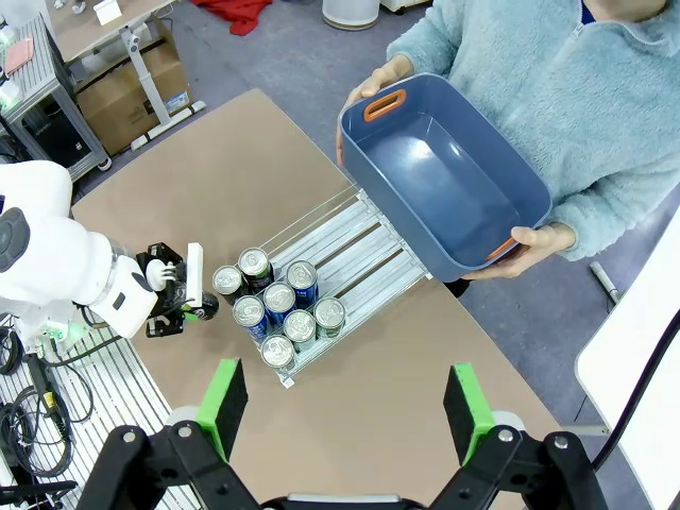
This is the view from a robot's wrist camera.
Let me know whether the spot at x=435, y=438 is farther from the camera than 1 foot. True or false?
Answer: true
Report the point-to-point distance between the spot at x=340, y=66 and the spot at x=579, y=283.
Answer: 6.3 feet
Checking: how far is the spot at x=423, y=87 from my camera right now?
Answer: 1.9 feet
